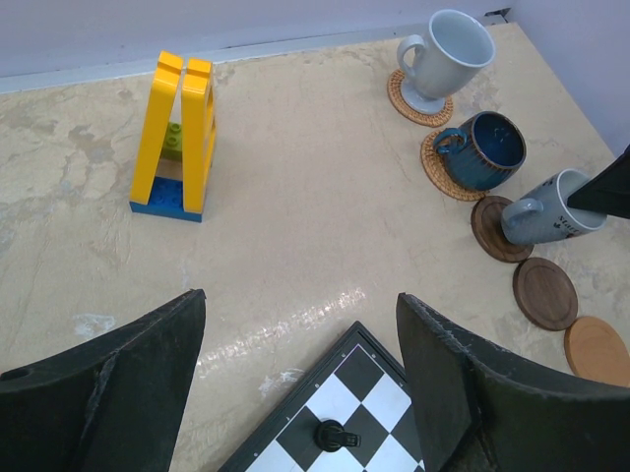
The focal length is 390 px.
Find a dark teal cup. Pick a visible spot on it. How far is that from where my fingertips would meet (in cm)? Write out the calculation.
Where the fingertips would meet: pixel (300, 302), depth ≈ 14.8 cm
Dark teal cup: pixel (486, 135), depth ≈ 47.5 cm
Ahead = object depth - fingertip depth = 47.5 - 14.8 = 32.7 cm
Right of the fingertips ≈ 21.4 cm
Down from the fingertips ≈ -15.4 cm
Total distance = sqrt(ahead^2 + right^2 + down^2) = sqrt(32.7^2 + 21.4^2 + (-15.4)^2) = 42.0 cm
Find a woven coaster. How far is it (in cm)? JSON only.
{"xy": [436, 120], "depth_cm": 51.3}
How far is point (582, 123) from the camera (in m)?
0.616
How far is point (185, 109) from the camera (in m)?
0.266
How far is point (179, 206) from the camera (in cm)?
35.2
